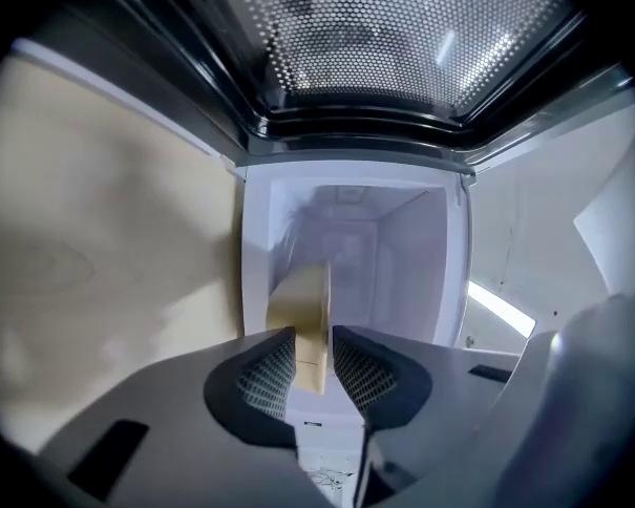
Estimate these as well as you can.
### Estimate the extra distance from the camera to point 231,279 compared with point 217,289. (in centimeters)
2.3 cm.

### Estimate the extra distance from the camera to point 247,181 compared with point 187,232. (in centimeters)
4.7 cm.

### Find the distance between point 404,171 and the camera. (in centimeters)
13.2 cm.

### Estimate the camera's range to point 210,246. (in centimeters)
12.9 cm.

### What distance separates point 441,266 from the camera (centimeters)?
13.9 cm.

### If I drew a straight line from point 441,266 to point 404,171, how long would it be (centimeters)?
10.1 cm.

